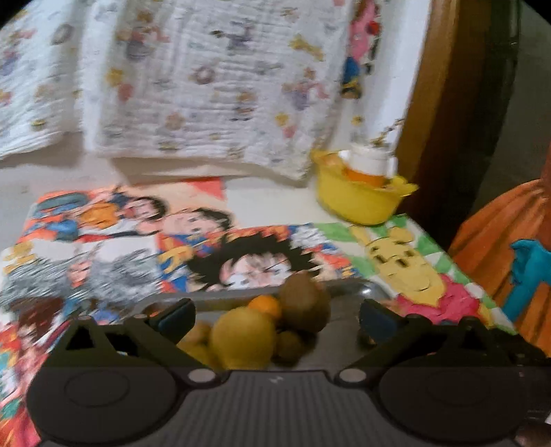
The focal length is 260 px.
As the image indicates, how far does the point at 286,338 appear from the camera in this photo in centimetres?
22.1

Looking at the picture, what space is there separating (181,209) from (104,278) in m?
0.195

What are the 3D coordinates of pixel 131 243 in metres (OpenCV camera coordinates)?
(-0.198, 0.026, 0.314)

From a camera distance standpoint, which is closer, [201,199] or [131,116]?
[131,116]

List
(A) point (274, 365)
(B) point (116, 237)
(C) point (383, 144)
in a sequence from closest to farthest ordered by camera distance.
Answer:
(A) point (274, 365), (B) point (116, 237), (C) point (383, 144)

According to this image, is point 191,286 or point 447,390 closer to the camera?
point 447,390

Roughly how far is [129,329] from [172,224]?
1.038 ft

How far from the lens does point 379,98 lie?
1.791ft

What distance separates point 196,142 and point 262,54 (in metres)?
0.194

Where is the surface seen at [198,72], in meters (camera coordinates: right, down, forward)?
(-0.124, -0.247, 0.352)

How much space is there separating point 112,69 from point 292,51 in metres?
0.300

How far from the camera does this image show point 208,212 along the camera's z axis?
431mm

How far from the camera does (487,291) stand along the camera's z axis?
51.4 centimetres

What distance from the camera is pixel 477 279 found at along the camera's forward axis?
0.550m

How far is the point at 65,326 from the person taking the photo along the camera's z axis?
17.5 centimetres

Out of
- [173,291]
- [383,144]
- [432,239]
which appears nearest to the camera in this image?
[173,291]

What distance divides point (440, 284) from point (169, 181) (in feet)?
1.746

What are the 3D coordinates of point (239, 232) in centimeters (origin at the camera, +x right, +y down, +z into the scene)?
(-5.5, 1.4, 39.3)

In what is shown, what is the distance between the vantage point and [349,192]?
44.3 centimetres

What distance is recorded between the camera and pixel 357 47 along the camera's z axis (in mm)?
442

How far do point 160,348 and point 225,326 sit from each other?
13.1 centimetres

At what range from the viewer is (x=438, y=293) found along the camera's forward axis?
1.176 feet
